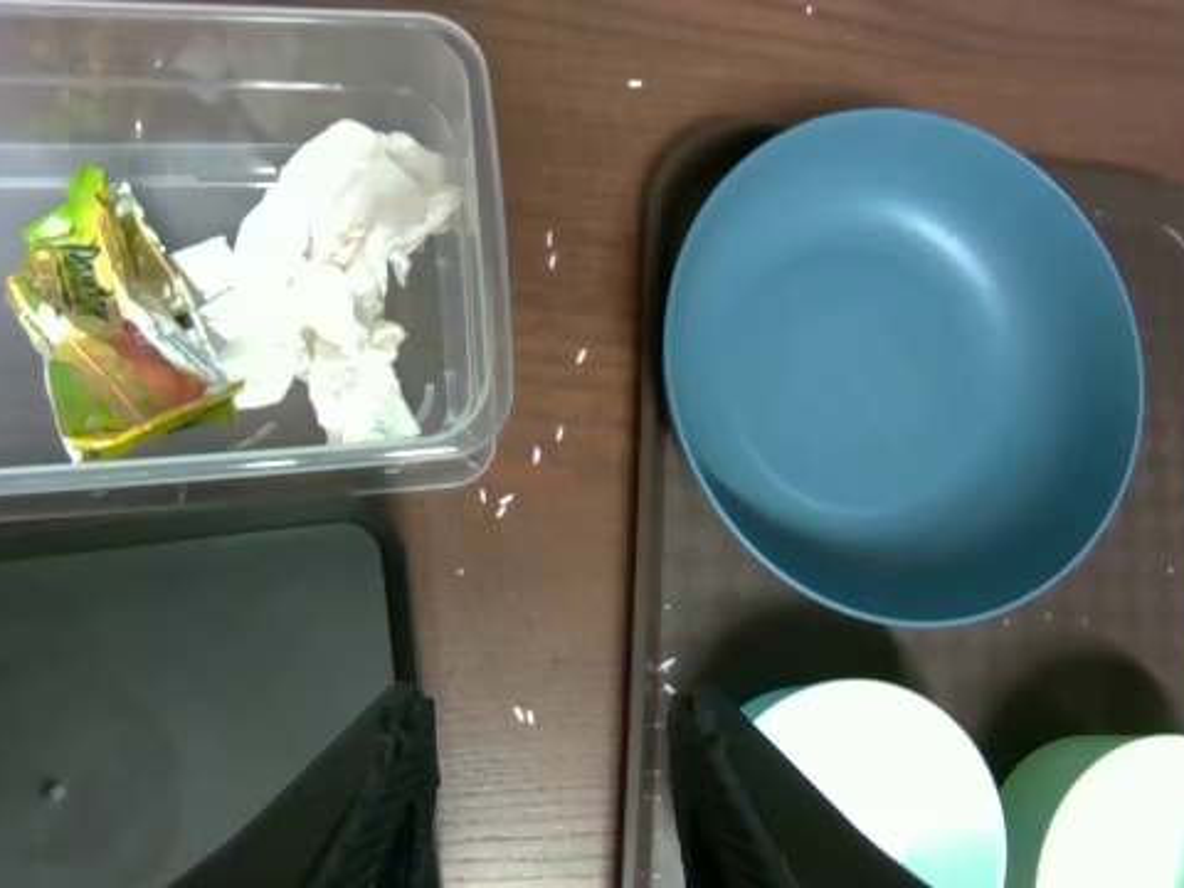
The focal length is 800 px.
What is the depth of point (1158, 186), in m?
0.383
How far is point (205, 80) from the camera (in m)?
0.255
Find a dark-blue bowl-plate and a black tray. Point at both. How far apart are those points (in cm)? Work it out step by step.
Dark-blue bowl-plate: pixel (906, 378), depth ≈ 35.3 cm
Black tray: pixel (1076, 664), depth ≈ 35.5 cm
Difference across the image ≈ 14.9 cm
Depth difference = 35.5 − 35.3 = 0.2 cm
Distance = √(difference across the image² + depth difference²) = √(14.9² + 0.2²) = 14.9 cm
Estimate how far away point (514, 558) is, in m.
0.322
